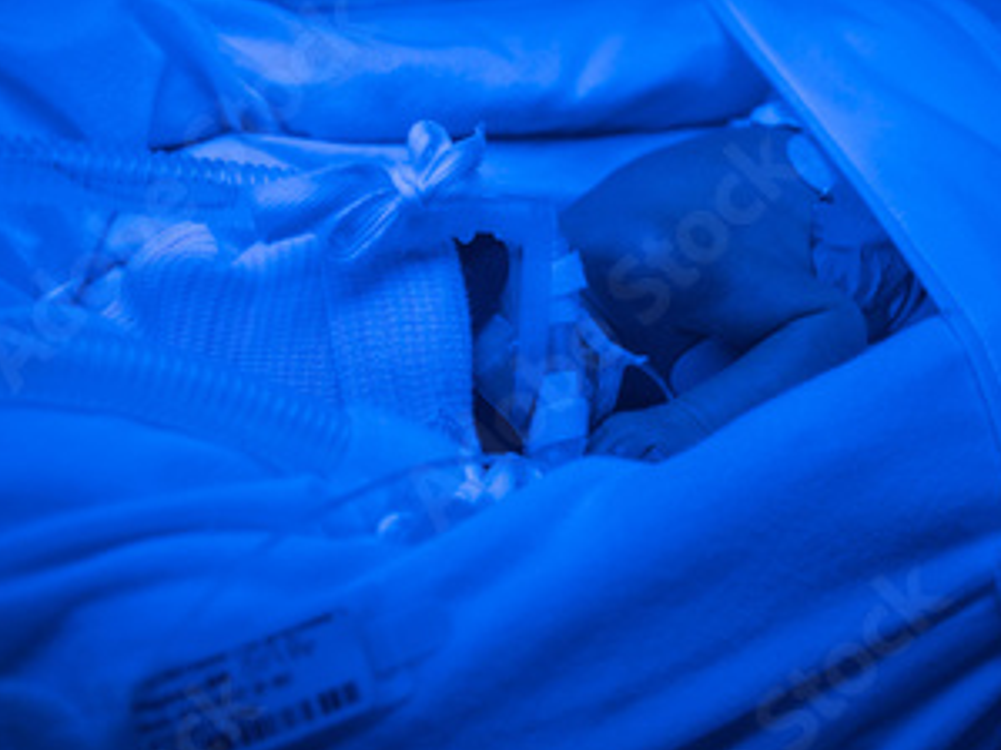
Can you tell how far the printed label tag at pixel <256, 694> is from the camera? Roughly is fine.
I'd say 38 cm.
